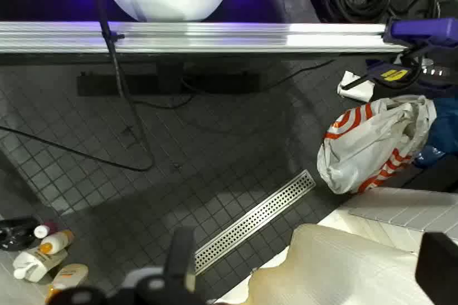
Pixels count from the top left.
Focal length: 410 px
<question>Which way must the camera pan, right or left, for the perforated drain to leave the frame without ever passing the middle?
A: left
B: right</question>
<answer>A</answer>
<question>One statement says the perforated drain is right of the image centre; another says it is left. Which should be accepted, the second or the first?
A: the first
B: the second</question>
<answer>A</answer>
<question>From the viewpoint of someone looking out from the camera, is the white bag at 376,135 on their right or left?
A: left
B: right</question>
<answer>B</answer>
